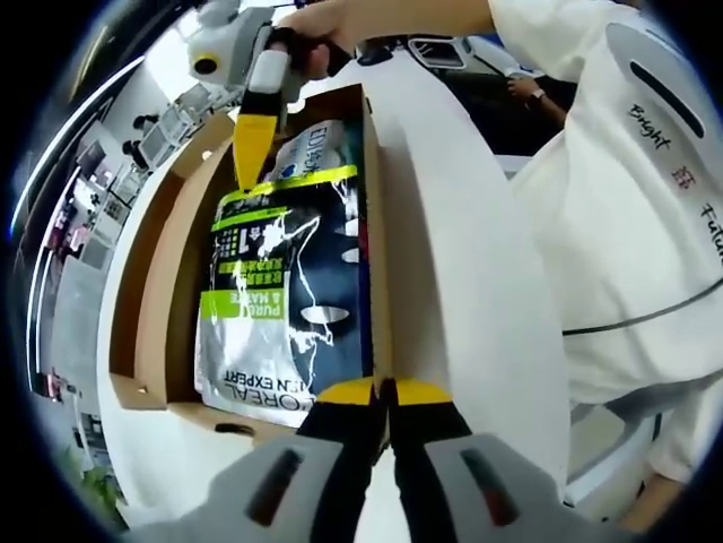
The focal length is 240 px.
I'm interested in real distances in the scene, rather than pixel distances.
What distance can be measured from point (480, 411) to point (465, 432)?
0.11 meters

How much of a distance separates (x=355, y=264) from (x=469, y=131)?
25.5cm

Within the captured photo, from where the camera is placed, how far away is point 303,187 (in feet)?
0.50

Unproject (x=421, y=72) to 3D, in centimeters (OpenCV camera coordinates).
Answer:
(8.8, -41.9, 35.5)

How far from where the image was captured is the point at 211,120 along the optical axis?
0.617 feet

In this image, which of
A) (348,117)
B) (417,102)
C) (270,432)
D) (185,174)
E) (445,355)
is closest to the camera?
(270,432)

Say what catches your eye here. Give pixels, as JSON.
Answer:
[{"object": "shoe box", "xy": [153, 294]}]

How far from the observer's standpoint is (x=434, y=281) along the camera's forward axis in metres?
0.19

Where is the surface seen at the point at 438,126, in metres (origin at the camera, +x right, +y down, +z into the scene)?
(0.080, -0.201, 0.269)

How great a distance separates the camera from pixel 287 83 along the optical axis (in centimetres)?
11.2

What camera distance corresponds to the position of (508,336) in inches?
6.42

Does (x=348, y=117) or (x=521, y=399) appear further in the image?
(x=348, y=117)

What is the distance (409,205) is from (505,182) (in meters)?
0.11

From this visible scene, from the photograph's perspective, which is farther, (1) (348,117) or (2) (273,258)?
(1) (348,117)

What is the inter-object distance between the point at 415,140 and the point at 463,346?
0.24 meters

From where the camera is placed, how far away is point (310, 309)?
130 millimetres

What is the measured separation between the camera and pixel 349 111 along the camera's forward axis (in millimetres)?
210

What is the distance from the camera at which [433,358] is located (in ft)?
0.56
